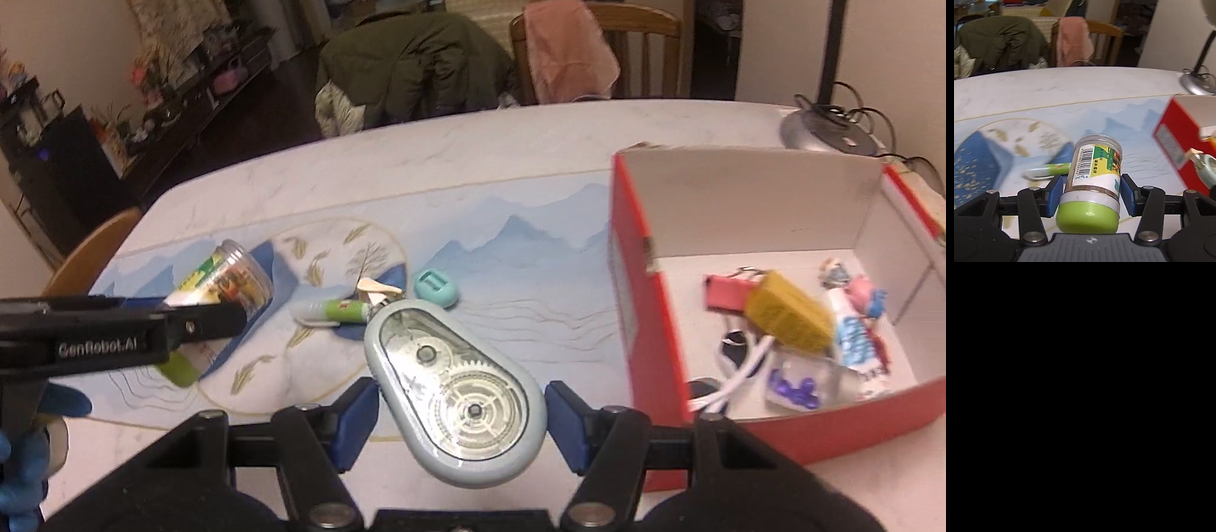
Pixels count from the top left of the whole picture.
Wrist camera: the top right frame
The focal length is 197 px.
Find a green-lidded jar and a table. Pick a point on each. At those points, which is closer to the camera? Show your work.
Green-lidded jar: pixel (1093, 183), depth ≈ 12.7 cm
Table: pixel (1041, 94), depth ≈ 46.6 cm
Comparison: 12.7 < 46.6
Closer to the camera: green-lidded jar
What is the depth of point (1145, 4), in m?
3.583
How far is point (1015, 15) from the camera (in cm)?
193.1
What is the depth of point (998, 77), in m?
0.490
